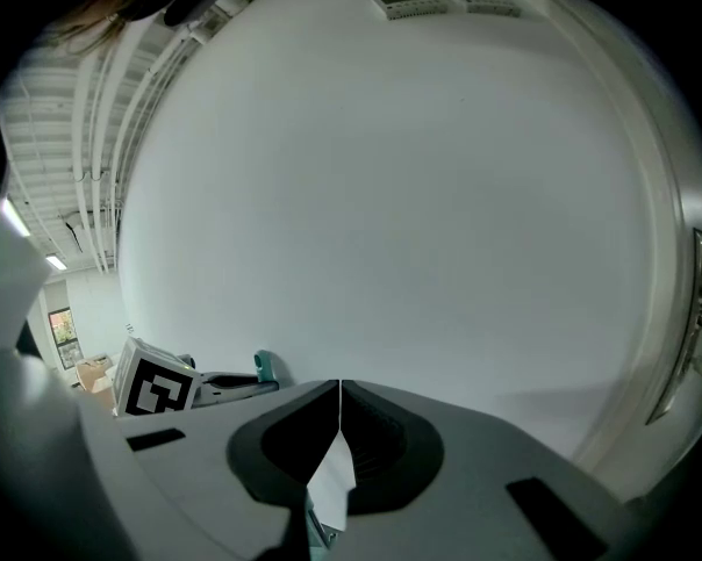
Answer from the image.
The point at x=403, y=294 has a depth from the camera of 0.15 meters.
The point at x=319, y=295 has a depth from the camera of 0.18 meters.
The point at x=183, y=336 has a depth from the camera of 0.32 meters.
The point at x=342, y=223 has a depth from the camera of 0.16 meters.
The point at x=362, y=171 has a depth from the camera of 0.15 meters.
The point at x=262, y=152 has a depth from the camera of 0.19 meters.
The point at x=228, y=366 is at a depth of 0.26 meters.
